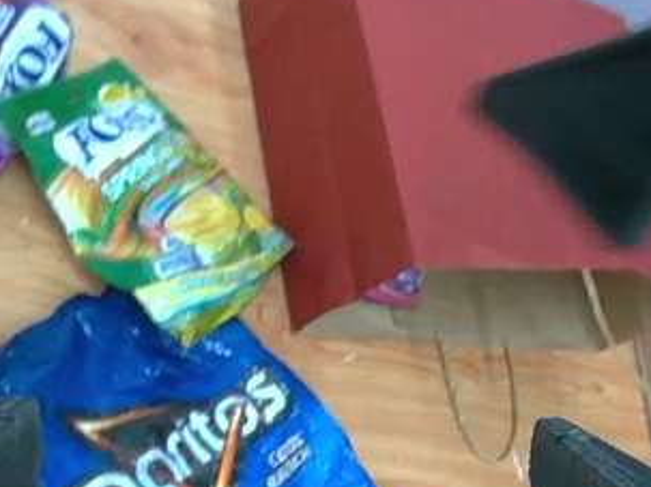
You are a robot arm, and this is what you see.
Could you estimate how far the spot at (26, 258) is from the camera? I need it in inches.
17.5 inches
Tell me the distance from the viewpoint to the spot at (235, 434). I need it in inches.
17.6 inches
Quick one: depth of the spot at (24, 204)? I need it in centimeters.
45.9 centimeters
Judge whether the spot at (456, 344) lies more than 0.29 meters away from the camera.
yes
